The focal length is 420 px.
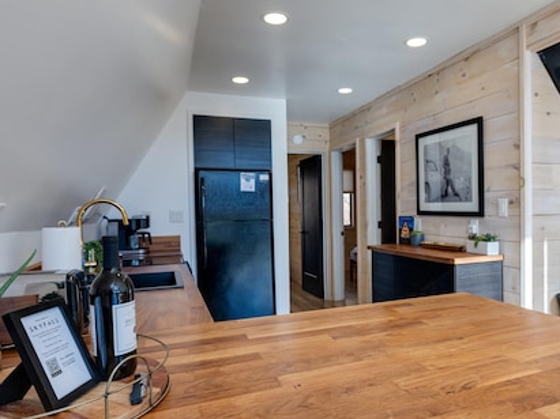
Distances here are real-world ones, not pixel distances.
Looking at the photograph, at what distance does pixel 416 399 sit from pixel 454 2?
7.97 feet

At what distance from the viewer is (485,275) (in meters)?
2.74

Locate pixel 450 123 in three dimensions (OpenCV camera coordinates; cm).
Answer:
(141, -71, 335)

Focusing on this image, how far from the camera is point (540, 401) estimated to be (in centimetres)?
68

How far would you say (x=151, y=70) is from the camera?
2439 millimetres

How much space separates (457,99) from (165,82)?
2.19 metres

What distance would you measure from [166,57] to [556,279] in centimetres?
284

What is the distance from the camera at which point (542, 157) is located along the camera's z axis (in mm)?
2582

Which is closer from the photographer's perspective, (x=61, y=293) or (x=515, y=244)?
(x=61, y=293)

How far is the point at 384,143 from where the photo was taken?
5.02m

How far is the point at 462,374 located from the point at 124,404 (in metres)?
0.64

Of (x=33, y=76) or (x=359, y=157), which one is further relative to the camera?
(x=359, y=157)

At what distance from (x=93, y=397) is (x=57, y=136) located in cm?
136

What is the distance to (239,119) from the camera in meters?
4.57

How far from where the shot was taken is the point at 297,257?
7.71 metres

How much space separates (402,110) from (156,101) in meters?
2.30

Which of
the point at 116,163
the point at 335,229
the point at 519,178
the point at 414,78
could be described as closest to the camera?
the point at 519,178

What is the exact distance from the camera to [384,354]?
3.13ft

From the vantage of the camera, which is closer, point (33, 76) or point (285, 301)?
point (33, 76)

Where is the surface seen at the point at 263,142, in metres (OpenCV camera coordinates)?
(-0.15, -0.71, 4.59)

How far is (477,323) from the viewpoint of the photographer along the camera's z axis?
1155 mm

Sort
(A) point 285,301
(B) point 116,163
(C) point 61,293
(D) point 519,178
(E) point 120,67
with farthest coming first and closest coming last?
(A) point 285,301 → (B) point 116,163 → (D) point 519,178 → (E) point 120,67 → (C) point 61,293

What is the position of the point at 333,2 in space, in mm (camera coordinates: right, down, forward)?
(320, -1207, 2484)
